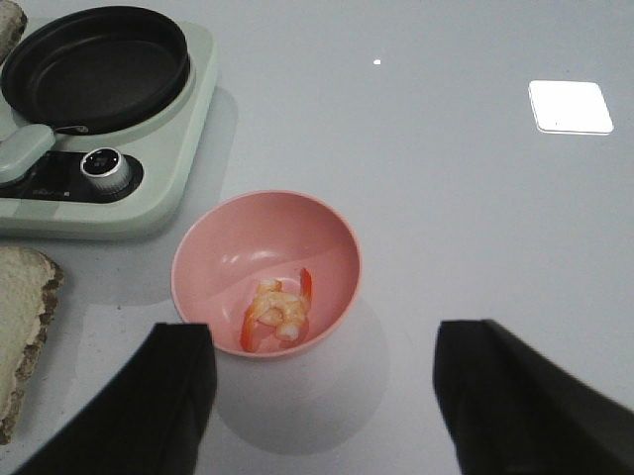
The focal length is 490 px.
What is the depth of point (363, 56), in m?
0.571
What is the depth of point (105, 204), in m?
0.377
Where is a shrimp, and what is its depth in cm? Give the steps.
Position in the image: (278, 309)
Edge pixels: (244, 318), (311, 301)
Span in pixels = √((311 - 244)² + (318 - 301)²) = 69 px
Actual span ≈ 5.2 cm
Distance from the camera = focal length × actual span / span in pixels = 490 × 5.2 / 69 = 36.9 cm
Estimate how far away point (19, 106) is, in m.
0.424
